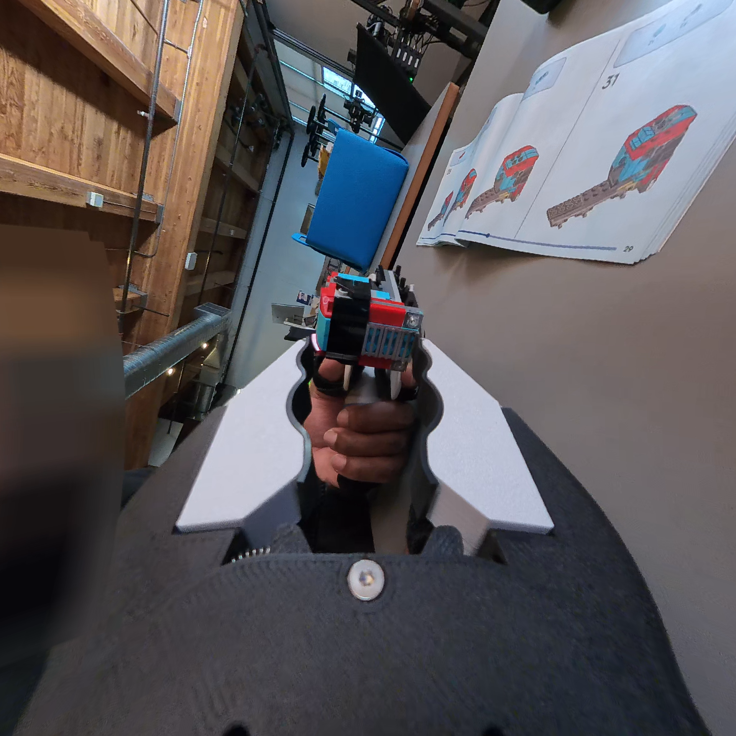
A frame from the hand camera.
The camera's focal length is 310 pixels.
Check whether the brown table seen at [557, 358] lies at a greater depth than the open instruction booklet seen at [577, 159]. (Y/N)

N.

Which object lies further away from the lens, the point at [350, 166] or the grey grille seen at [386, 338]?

The point at [350, 166].

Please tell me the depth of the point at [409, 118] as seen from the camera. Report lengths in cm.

125 cm.

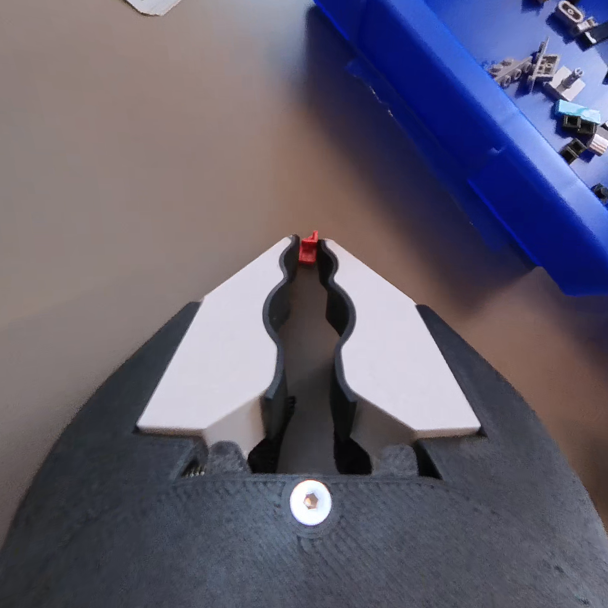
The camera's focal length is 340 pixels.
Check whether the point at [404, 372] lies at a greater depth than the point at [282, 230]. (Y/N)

N.

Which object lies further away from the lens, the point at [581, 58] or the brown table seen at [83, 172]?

The point at [581, 58].

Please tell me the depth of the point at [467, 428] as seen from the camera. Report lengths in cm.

7 cm.

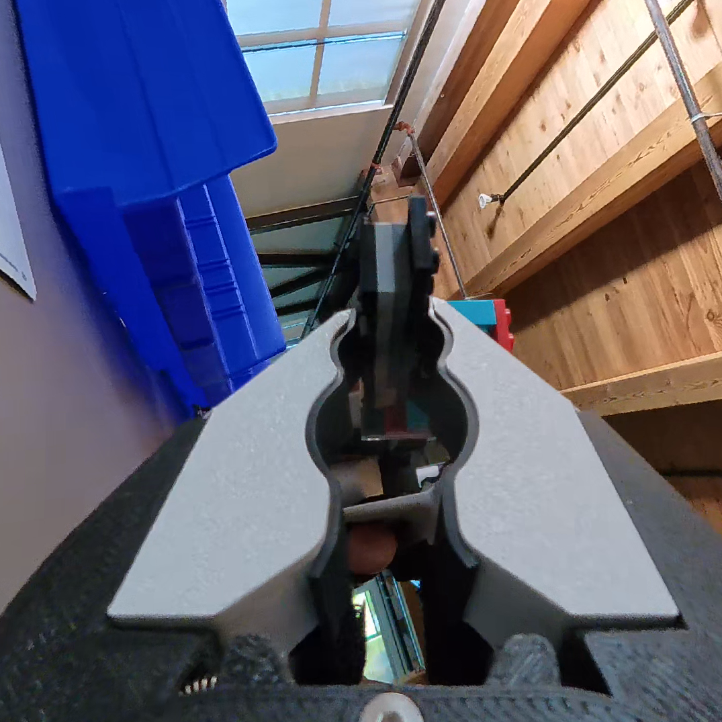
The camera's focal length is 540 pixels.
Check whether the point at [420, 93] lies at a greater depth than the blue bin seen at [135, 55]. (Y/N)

Y.

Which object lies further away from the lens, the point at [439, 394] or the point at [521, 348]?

The point at [521, 348].

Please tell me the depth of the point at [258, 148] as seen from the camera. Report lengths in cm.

26 cm.

